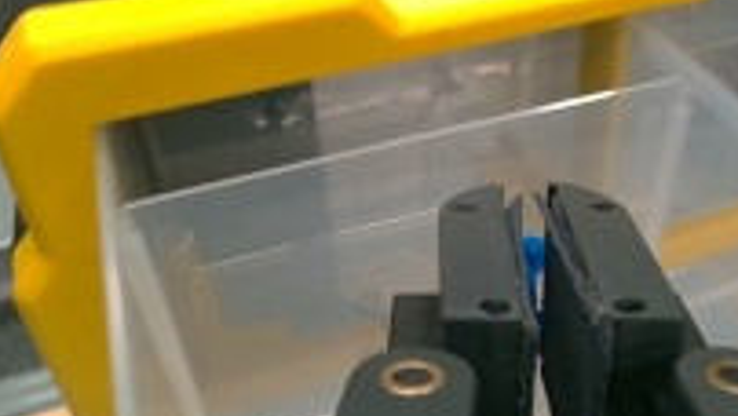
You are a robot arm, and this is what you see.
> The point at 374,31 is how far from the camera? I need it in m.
about 0.157 meters
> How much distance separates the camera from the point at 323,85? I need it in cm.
about 17.8 centimeters
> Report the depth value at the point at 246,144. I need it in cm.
about 18.4 centimeters
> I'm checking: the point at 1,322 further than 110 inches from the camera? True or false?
false
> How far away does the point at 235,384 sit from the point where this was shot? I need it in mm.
about 175 millimeters
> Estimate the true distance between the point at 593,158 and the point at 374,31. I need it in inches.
about 2.1 inches
